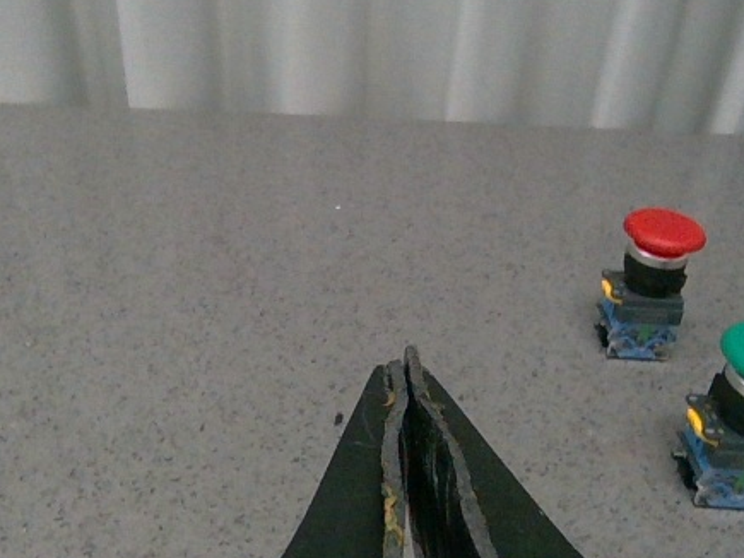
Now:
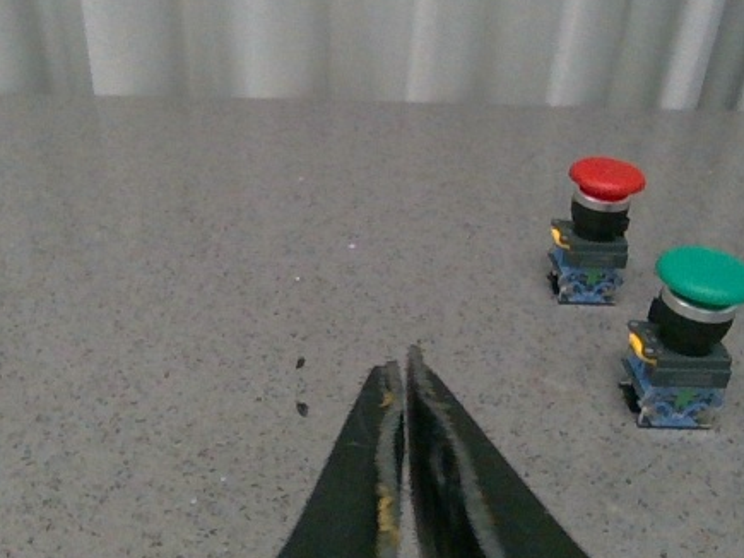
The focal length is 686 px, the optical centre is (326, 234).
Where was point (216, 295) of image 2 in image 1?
[252, 338]
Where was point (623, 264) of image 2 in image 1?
[677, 321]
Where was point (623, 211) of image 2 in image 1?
[680, 268]
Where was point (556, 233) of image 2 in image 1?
[607, 286]
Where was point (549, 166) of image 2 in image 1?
[595, 198]
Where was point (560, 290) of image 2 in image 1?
[609, 344]
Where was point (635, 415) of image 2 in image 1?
[691, 492]
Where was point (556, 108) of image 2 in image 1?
[601, 131]
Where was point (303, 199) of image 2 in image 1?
[341, 230]
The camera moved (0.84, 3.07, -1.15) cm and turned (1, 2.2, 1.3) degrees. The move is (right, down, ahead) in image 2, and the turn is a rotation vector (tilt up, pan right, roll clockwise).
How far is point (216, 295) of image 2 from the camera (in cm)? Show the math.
Match in image 1: (252, 338)
Lens distortion: small
Corrected for the turn = (252, 338) rotated by (-1, -2.2, -1.3) degrees = (228, 353)
Shift in y = 353 - 295 = 58 px
Pixels from centre = 353 - 234 = 119 px
Depth = (focal length · move down - pixels from centre · move ahead) / shift = (686 · 3.07 - 119 · (-1.15)) / 58 = (2106.02 - (-136.85)) / 58 = 2242.87 / 58 = 38.7 cm
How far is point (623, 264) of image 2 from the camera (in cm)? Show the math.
Match in image 1: (677, 321)
Lens distortion: small
Corrected for the turn = (677, 321) rotated by (-1, -2.2, -1.3) degrees = (647, 324)
Shift in y = 324 - 264 = 60 px
Pixels from centre = 324 - 234 = 90 px
Depth = (focal length · move down - pixels from centre · move ahead) / shift = (686 · 3.07 - 90 · (-1.15)) / 60 = (2106.02 - (-103.5)) / 60 = 2209.52 / 60 = 36.8 cm
